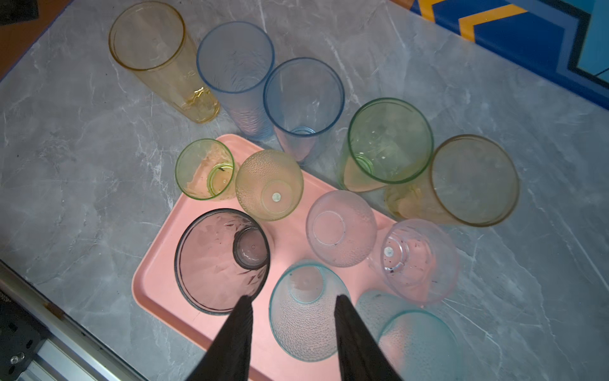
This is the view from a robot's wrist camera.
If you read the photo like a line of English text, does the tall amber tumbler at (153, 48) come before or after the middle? Before
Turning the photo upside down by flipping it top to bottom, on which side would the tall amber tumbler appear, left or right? Left
